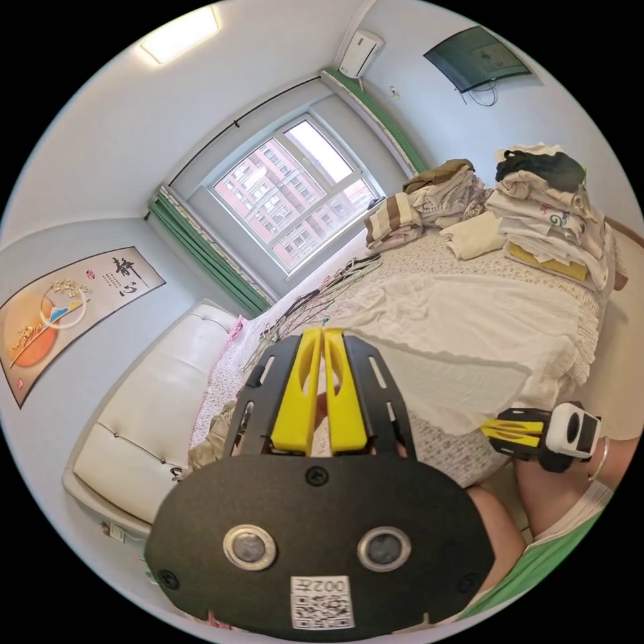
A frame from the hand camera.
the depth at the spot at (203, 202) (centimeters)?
About 177.5 cm.
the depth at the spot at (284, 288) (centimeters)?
About 239.5 cm.
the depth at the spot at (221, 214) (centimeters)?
About 189.2 cm.
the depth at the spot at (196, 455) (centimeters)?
About 49.9 cm.
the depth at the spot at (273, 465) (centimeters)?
About 4.7 cm.
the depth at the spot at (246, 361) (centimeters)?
About 117.3 cm.
